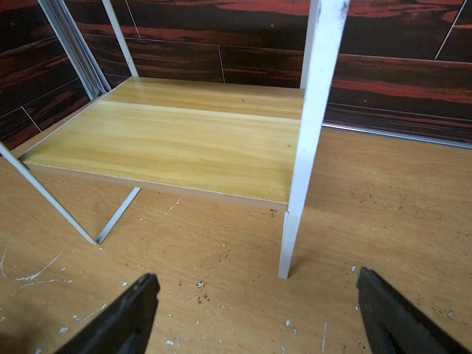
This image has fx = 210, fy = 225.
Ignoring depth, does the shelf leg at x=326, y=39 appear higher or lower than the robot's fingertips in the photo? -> Higher.
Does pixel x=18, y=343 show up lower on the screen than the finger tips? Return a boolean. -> True.
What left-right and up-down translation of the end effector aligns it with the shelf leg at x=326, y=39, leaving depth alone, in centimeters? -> Right 3.1 cm, up 9.1 cm.
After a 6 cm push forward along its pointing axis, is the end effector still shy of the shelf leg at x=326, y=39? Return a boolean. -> False
